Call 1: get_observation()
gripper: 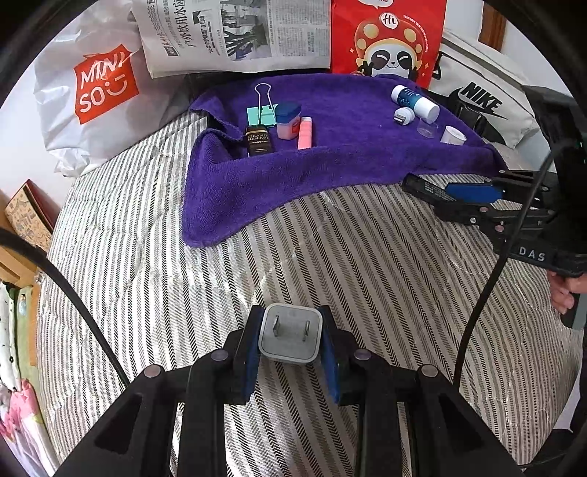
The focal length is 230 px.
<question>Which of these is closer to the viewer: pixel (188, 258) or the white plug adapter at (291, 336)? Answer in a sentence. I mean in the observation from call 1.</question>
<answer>That would be the white plug adapter at (291, 336).</answer>
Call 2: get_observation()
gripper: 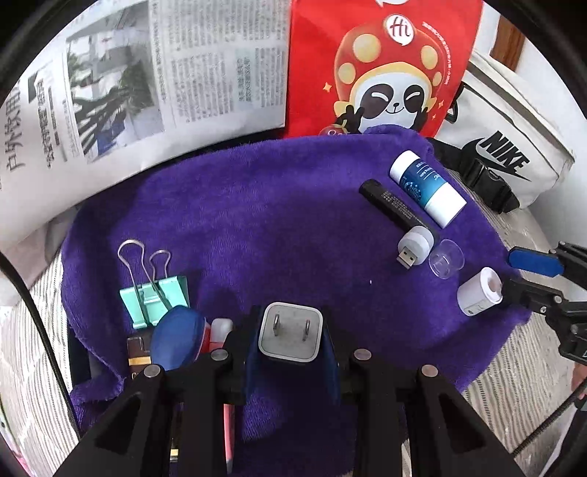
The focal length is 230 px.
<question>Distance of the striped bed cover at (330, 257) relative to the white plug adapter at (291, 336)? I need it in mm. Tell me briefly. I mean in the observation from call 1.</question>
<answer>Somewhere around 65 mm.</answer>
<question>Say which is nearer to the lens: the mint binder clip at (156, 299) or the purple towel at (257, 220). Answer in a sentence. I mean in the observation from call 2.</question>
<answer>The closer one is the mint binder clip.</answer>
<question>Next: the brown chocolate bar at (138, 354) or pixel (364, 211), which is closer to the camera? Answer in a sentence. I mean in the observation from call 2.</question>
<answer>The closer one is the brown chocolate bar at (138, 354).</answer>
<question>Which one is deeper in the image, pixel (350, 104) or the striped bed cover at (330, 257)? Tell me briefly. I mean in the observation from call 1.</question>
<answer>Pixel (350, 104), I'd say.</answer>
